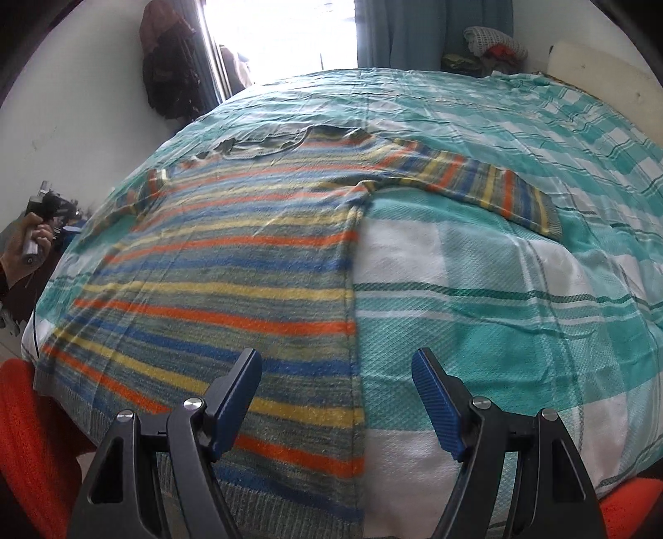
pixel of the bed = (517, 290)
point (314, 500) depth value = 10 centimeters
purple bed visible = nope
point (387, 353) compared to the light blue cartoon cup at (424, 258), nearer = no light blue cartoon cup in this image
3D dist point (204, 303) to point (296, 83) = 118 centimeters
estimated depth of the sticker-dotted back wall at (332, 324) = not visible
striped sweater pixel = (216, 265)
